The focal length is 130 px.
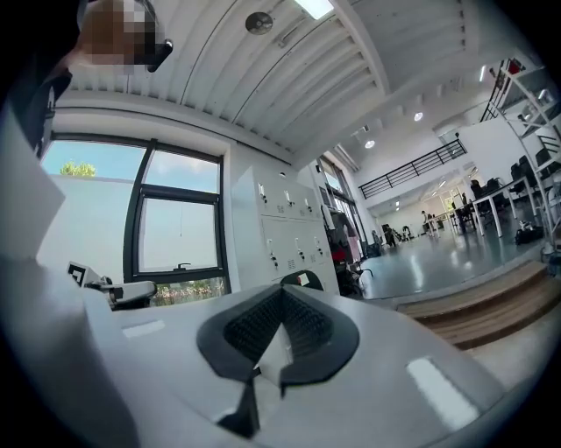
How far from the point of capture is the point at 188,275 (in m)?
1.03

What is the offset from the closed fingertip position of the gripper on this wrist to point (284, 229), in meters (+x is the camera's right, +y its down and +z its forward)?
(0.020, 0.016, 0.918)

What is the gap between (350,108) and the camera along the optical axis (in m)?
1.45

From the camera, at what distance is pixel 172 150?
123.3 cm

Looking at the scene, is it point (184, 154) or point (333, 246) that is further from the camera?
point (333, 246)

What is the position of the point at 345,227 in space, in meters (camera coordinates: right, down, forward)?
(1.102, 0.125, 2.184)

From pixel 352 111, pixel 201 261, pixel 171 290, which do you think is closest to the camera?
pixel 171 290

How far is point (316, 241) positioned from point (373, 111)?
1.95 metres

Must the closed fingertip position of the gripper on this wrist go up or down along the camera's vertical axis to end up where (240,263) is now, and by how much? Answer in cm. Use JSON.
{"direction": "down", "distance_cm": 30.6}

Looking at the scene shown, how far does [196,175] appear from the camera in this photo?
1.43 meters

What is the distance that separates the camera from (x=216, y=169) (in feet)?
5.39

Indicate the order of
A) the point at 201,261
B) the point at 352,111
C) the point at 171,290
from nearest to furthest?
the point at 171,290
the point at 201,261
the point at 352,111

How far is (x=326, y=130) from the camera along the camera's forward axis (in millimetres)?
1793

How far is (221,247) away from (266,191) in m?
0.80

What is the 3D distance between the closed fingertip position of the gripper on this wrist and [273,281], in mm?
765

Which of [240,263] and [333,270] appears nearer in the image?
[240,263]

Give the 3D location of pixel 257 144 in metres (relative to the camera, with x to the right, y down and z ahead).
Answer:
(-0.376, -1.128, 1.783)

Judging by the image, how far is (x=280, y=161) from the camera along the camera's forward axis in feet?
7.22

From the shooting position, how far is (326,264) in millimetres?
1274

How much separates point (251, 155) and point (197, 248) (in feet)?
4.57

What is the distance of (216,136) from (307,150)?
146.1 cm

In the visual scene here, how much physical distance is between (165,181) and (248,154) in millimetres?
1108

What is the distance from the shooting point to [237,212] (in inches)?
44.95

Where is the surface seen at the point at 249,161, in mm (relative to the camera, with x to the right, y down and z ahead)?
(-449, -803, 1668)

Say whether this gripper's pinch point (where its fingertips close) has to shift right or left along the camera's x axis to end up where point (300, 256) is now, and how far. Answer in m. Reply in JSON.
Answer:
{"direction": "right", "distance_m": 0.148}

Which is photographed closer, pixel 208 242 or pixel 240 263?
pixel 240 263

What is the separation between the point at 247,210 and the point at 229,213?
1.357ft
